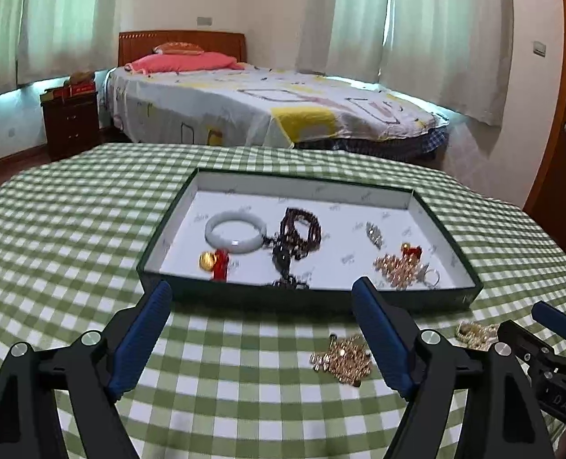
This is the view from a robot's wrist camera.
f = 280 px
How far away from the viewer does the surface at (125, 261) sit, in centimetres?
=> about 24.9 cm
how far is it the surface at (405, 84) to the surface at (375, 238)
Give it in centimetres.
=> about 166.1 cm
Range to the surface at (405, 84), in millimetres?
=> about 1503 mm
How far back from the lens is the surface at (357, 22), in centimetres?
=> about 151.6 cm
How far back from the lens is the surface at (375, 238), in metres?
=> about 0.329 m
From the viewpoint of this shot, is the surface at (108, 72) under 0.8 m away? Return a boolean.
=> false
